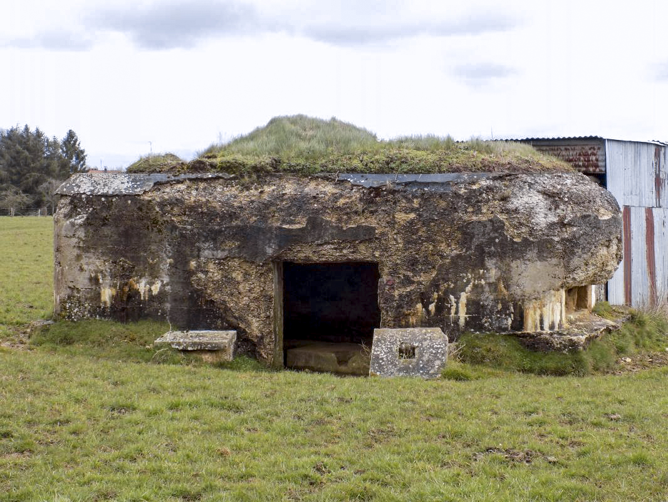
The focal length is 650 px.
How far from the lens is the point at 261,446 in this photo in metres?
5.43

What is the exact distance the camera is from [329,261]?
9273 mm

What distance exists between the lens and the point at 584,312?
10172 millimetres

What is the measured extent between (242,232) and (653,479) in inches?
240

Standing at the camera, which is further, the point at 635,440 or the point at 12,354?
the point at 12,354

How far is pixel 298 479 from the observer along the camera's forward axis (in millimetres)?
4770

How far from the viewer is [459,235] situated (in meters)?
8.88

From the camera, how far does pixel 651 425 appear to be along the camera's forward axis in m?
5.82

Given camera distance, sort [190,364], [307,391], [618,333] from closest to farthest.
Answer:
[307,391] → [190,364] → [618,333]

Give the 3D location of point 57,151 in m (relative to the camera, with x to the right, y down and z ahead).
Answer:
(-20.85, -7.50, 49.03)

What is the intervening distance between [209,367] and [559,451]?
4.63 m

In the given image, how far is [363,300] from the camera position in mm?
13008

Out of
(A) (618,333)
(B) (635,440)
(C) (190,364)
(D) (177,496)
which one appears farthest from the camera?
(A) (618,333)

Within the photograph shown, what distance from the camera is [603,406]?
21.3ft

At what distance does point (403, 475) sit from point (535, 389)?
309 centimetres

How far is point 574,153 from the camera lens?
13.7 meters

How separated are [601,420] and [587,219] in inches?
155

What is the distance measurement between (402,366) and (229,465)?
11.1 ft

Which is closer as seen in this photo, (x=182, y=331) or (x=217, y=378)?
(x=217, y=378)

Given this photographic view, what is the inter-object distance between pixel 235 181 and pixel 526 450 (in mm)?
5772

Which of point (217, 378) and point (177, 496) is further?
point (217, 378)

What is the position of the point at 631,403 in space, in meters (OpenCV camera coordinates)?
(3.01, 1.54, 6.55)

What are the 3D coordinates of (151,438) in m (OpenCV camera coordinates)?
(-1.54, 1.58, 5.48)
